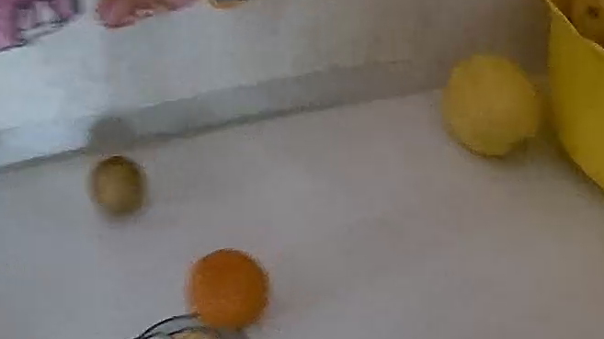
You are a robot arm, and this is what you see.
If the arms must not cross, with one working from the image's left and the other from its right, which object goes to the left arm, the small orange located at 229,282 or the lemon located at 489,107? the small orange
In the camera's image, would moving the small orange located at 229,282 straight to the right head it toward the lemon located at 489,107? yes
